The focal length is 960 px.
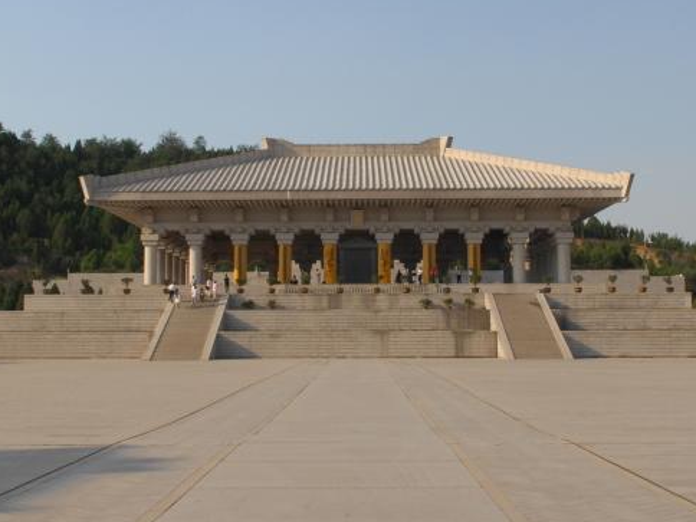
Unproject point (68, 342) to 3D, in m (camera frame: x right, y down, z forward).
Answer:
(-8.00, 2.34, 27.49)

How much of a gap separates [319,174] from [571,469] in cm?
3382

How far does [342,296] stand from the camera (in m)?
30.5

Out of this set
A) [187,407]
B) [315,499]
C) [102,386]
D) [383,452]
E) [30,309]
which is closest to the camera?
[315,499]

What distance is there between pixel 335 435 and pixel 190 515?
3349 mm

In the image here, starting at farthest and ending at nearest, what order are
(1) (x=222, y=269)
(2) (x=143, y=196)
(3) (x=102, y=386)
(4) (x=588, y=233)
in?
(4) (x=588, y=233) > (1) (x=222, y=269) > (2) (x=143, y=196) > (3) (x=102, y=386)

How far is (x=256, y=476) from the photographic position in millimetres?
5775

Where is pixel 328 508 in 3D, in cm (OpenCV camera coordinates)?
(-10, 124, 483)

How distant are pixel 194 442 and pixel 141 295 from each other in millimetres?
25324

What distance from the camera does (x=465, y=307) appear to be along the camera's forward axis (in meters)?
28.5

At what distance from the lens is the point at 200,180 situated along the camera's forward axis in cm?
3817

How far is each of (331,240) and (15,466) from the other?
32057mm

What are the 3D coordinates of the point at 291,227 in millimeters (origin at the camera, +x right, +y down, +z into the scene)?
(-2257, -1319, 38059)

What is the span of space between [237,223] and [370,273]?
7.06 m

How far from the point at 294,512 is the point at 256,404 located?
6.26 m

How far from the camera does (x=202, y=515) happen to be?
4.63 metres

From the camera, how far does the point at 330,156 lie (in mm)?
42955

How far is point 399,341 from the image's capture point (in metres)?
26.5

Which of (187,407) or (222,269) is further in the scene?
(222,269)

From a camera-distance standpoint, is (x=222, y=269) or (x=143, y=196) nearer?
(x=143, y=196)

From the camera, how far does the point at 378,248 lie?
38.0 meters

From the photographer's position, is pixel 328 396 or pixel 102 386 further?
pixel 102 386

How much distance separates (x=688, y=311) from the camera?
28660 millimetres
